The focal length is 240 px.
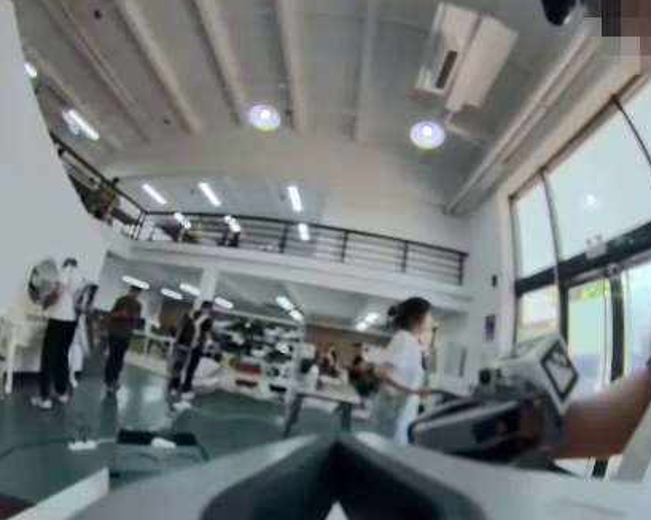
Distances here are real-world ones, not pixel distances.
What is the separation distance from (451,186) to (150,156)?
7.811m

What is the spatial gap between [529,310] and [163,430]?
16.552 ft

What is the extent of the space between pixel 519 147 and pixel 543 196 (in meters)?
0.885

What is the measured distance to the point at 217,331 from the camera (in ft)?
14.063

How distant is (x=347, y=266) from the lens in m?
4.307

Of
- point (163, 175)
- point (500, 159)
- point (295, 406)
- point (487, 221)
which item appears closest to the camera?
point (295, 406)

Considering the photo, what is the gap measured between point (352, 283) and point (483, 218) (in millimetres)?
2936

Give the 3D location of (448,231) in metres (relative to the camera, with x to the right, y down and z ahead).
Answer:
(2.665, -0.710, 5.035)

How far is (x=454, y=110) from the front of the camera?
342.4cm

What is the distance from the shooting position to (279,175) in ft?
18.019

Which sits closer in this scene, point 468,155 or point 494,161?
point 494,161

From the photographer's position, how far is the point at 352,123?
214.15 inches

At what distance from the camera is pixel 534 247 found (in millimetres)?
3230

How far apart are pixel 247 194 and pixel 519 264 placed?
296.08 inches

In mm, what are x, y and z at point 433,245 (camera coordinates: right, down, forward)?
(2203, -353, 4754)

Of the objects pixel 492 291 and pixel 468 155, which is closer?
pixel 492 291

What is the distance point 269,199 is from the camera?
783.3 cm

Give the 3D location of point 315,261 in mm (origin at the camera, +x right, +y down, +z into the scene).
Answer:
(-172, 24, 4363)

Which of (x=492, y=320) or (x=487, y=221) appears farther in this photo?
(x=487, y=221)

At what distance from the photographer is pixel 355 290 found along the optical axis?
420.2 cm

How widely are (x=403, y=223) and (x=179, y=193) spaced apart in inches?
286.07

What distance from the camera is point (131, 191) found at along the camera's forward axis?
7093mm

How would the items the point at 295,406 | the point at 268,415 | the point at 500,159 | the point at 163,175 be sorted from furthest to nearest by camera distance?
the point at 163,175 > the point at 500,159 > the point at 268,415 > the point at 295,406
